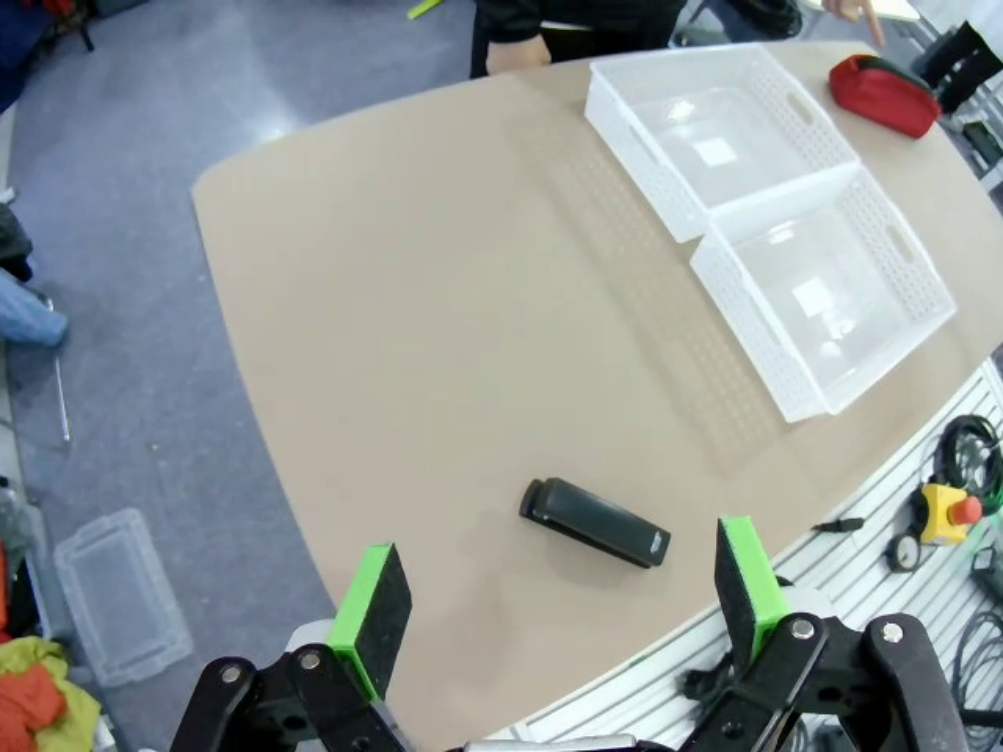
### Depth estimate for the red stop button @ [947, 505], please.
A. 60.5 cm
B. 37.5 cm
A.

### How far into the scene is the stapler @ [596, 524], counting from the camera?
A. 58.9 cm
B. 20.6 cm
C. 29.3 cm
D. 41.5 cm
D.

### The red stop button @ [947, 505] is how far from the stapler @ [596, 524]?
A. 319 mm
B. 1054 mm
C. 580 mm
C.

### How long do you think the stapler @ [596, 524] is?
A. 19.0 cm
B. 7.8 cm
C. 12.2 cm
C.

